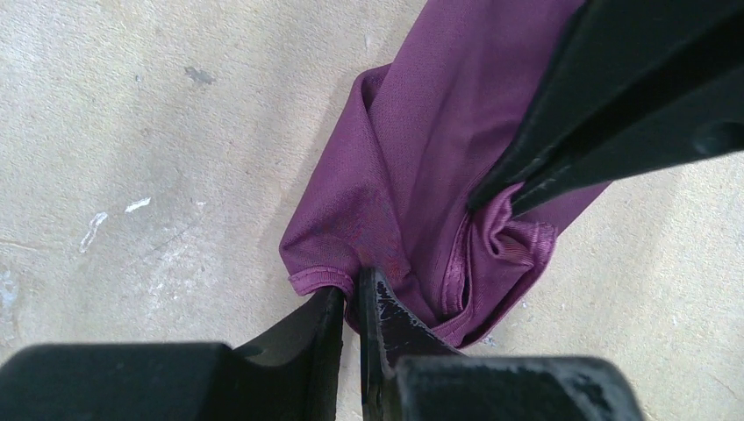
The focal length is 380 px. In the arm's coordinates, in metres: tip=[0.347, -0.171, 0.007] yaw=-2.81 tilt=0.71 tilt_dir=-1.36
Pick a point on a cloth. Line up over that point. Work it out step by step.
Cloth: pixel (430, 118)
Spot straight below the gripper: (357, 273)
Error right in the image ≈ 0.027 m
Error up in the image ≈ 0.061 m
Image right, in the arm's axes = (cos(yaw), sin(yaw)) = (cos(-2.81), sin(-2.81)) = (-0.946, -0.326)
Image up, in the arm's axes = (-sin(yaw), cos(yaw)) = (0.326, -0.946)
Move = error right * image right + error up * image up = 0.027 * (-0.946, -0.326) + 0.061 * (0.326, -0.946) = (-0.006, -0.067) m
Target = tip + move = (0.347, -0.171) + (-0.006, -0.067) = (0.341, -0.238) m
Length of the move = sqrt((-0.006)^2 + (-0.067)^2) = 0.067 m
Already lined up (within 0.02 m)? 0.067 >= 0.02, so no
